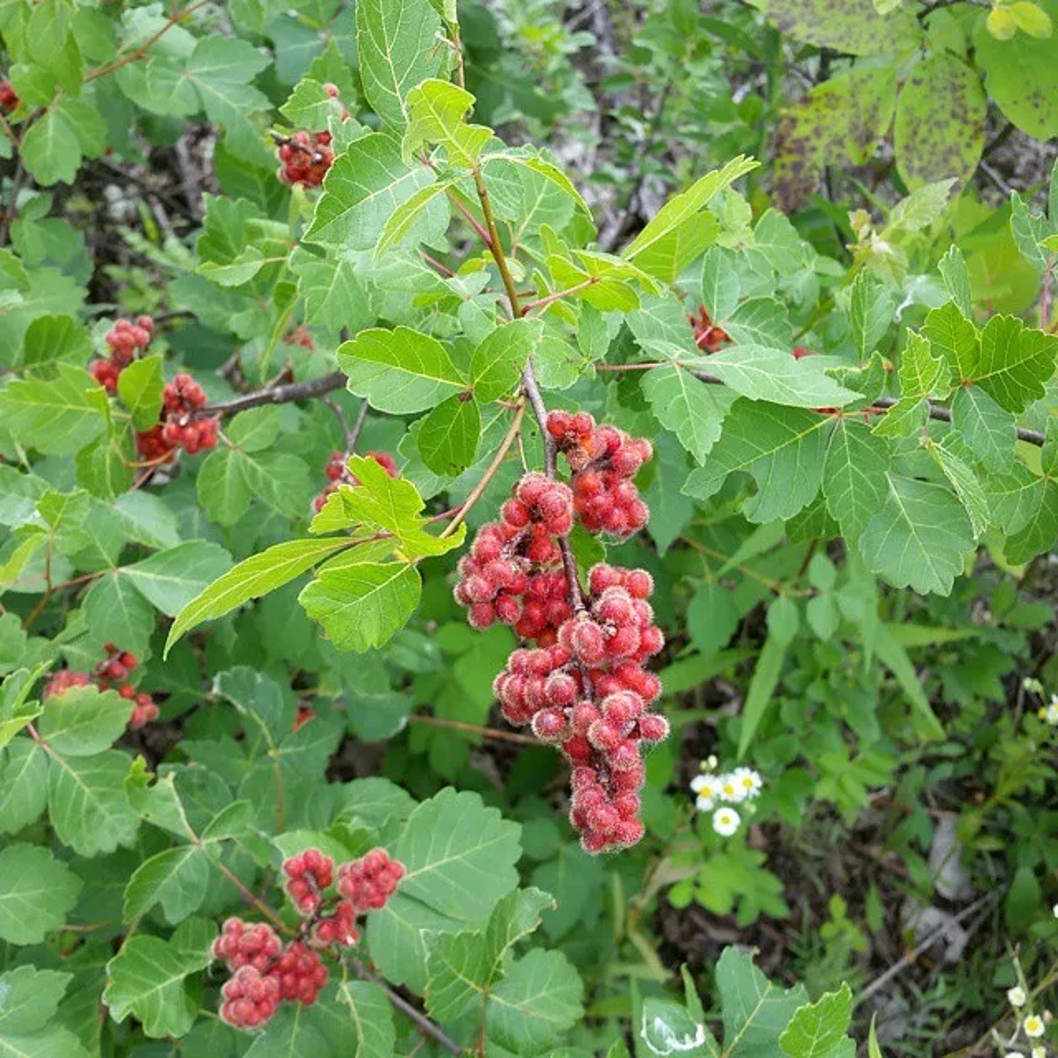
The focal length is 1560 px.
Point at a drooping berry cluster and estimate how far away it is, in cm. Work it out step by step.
Position in the image: (577, 624)
Edges: (551, 415), (604, 848)
Apparent size = √((604 − 551)² + (848 − 415)²) = 436 px
Physical size ≈ 8.0 cm
Depth = focal length × physical size / apparent size = 1560 × 8.0 / 436 = 28.6 cm
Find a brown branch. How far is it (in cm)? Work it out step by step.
Position in the image: (873, 407)
Edges: (599, 364), (1045, 437)
Apparent size = √((1045 − 599)² + (437 − 364)²) = 452 px
Physical size ≈ 10.2 cm
Depth = focal length × physical size / apparent size = 1560 × 10.2 / 452 = 35.2 cm
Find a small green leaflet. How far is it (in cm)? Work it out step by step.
Position in the image: (252, 581)
Edges: (166, 640), (344, 539)
Apparent size = √((344 − 166)² + (640 − 539)²) = 205 px
Physical size ≈ 3.7 cm
Depth = focal length × physical size / apparent size = 1560 × 3.7 / 205 = 28.2 cm
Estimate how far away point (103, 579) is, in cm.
42.2
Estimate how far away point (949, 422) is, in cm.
33.9
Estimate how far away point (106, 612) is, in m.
0.419
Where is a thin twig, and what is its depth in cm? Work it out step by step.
Position in the image: (488, 470)
Edges: (445, 536), (524, 399)
Apparent size = √((524 − 445)² + (536 − 399)²) = 158 px
Physical size ≈ 3.2 cm
Depth = focal length × physical size / apparent size = 1560 × 3.2 / 158 = 31.6 cm
